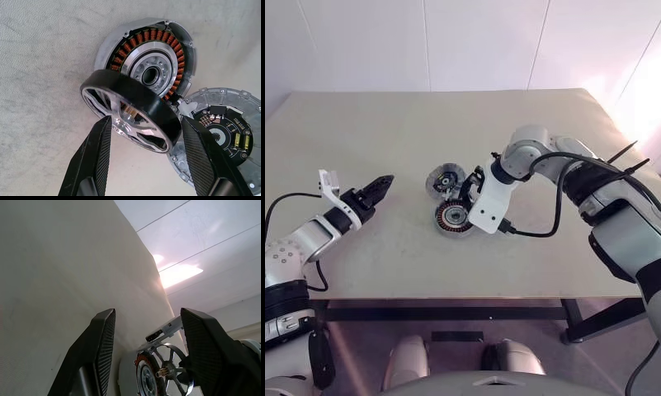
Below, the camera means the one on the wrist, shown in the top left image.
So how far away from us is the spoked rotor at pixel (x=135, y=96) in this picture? 90 millimetres.
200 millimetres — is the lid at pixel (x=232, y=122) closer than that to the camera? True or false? True.
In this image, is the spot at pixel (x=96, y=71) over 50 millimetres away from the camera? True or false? True.
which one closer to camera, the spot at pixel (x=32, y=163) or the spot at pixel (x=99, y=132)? The spot at pixel (x=99, y=132).
